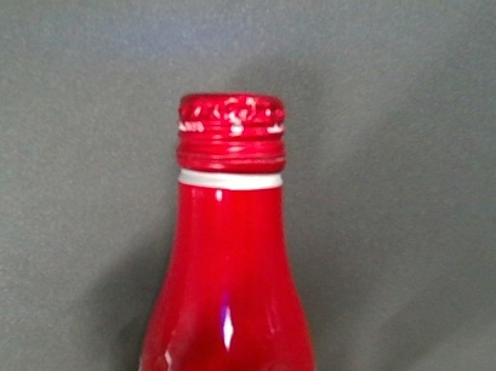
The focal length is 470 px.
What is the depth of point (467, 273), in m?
0.162
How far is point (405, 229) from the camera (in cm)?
15.6
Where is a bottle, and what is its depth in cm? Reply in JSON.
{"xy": [227, 365], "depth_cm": 12.0}
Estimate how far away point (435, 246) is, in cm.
15.9
